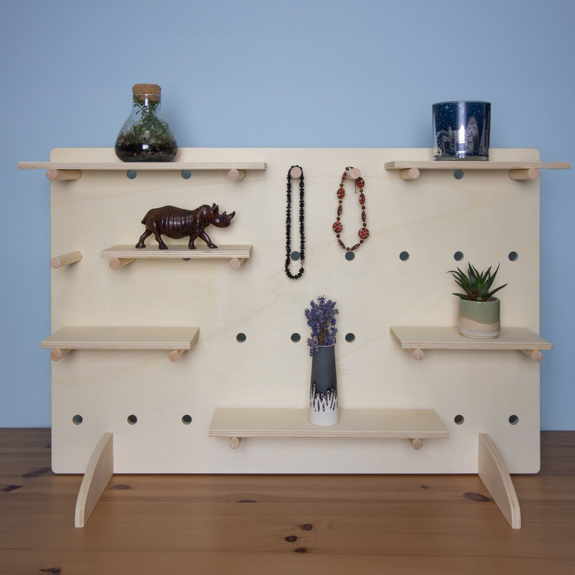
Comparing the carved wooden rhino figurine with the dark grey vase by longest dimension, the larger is the carved wooden rhino figurine.
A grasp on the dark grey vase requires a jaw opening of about 0.04 m.
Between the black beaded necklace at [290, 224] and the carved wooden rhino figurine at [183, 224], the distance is 0.18 m.
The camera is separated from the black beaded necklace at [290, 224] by 1.42 m.
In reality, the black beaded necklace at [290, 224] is 0.03 m wide.
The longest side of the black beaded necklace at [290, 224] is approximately 0.19 m.
